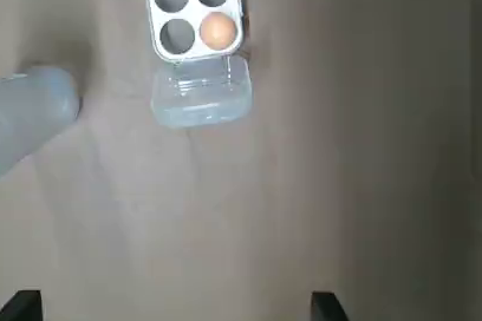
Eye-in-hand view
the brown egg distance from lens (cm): 49.1
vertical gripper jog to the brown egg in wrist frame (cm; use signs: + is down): -13.7
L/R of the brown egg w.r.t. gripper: right
